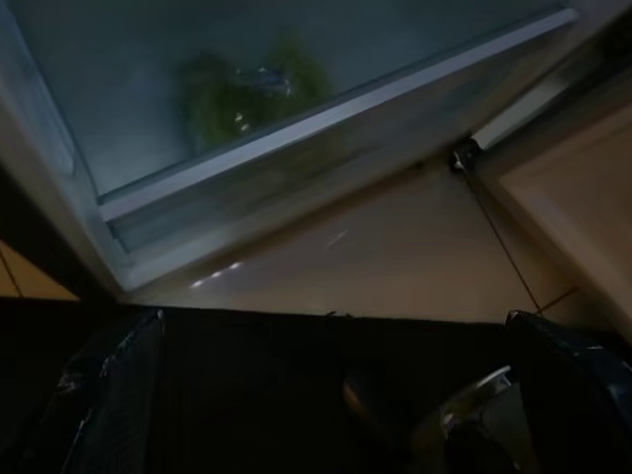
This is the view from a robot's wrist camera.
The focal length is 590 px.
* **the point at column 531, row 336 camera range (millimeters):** 102
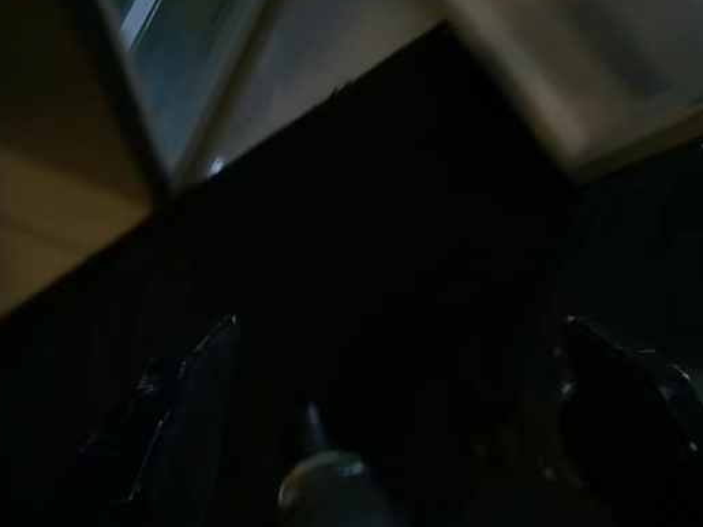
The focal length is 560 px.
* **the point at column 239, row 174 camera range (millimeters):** 687
